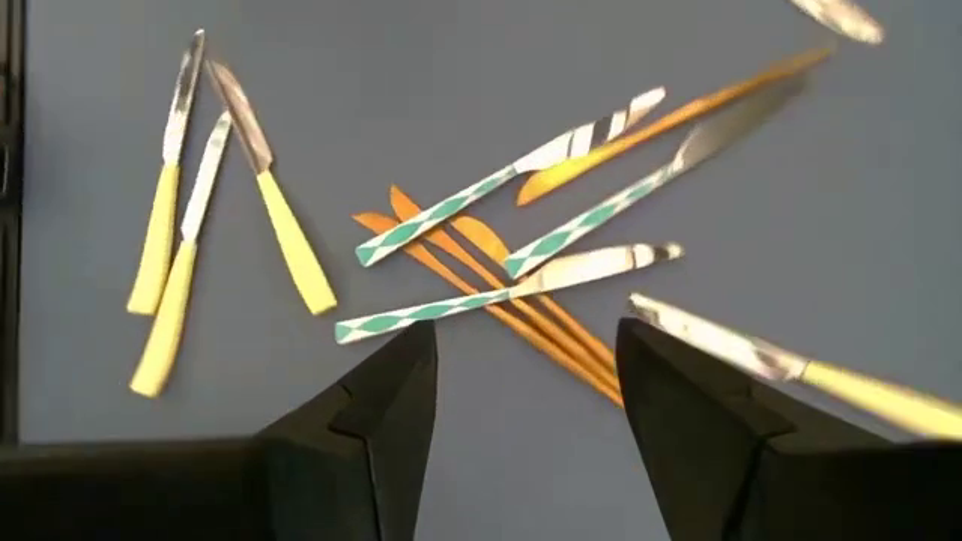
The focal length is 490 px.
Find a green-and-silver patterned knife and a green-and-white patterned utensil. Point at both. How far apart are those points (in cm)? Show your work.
Green-and-silver patterned knife: at (576, 269), depth ≈ 31.0 cm
Green-and-white patterned utensil: at (582, 137), depth ≈ 32.0 cm
Offset in the image plane ≈ 8.6 cm
Depth offset = 32.0 − 31.0 = 1.0 cm
Total distance = √(offset in the image plane² + depth offset²) = √(8.6² + 1.0²) = 8.7 cm
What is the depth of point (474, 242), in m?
0.32
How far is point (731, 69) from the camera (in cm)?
31.1
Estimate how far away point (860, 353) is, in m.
0.28
